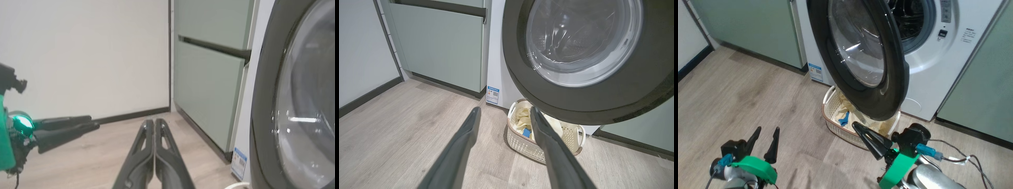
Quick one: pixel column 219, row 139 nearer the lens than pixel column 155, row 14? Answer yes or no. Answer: Yes
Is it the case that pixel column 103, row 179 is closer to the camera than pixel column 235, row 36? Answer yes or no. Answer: No
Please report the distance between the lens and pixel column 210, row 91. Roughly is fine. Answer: It's 0.82m away.
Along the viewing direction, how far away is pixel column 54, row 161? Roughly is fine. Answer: Roughly 0.85m from the viewpoint.
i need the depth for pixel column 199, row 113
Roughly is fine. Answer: It's 0.96m away.
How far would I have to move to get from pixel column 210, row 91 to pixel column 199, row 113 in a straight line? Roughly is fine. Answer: My estimate is 0.17m.
